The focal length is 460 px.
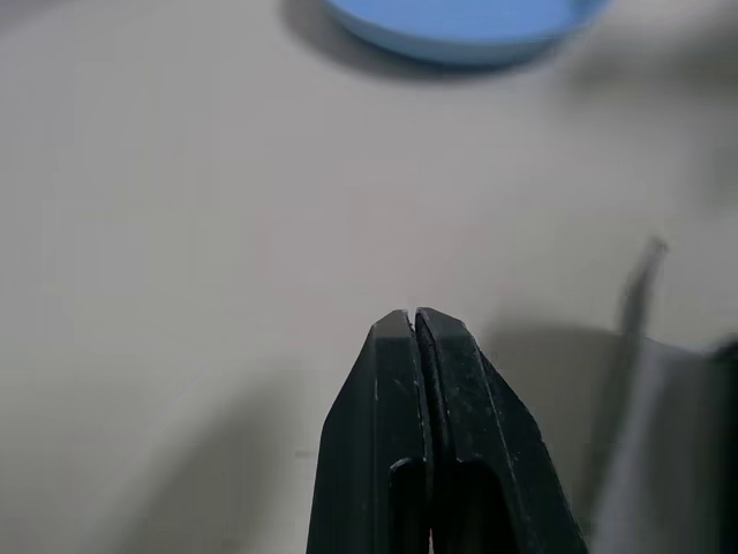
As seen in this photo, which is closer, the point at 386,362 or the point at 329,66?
the point at 386,362

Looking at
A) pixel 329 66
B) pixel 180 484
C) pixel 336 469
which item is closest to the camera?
pixel 336 469

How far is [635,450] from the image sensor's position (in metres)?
0.139

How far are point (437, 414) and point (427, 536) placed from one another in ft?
0.053

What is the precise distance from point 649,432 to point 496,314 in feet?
0.202

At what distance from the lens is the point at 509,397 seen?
6.8cm

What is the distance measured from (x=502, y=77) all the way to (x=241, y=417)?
223mm

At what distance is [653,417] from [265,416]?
12.6 centimetres

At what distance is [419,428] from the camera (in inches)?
2.43

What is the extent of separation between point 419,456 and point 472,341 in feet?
0.084

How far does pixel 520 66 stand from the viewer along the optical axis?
25.7 centimetres

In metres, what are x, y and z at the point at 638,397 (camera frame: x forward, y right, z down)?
(0.149, 0.091, 0.039)

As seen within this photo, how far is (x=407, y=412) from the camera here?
2.51 inches

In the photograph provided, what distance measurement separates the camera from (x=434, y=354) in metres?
0.074

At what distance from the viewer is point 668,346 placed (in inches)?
6.25

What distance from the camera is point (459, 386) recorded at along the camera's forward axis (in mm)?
68

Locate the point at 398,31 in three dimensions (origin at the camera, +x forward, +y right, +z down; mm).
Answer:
(229, 17, -129)

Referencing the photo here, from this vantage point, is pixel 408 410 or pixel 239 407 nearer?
pixel 408 410

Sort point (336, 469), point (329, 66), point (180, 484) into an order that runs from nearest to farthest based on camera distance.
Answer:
point (336, 469) → point (180, 484) → point (329, 66)

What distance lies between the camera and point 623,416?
0.476 feet

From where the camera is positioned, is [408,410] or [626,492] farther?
[626,492]

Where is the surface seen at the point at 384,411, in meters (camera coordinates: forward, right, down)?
(0.064, 0.003, 0.018)
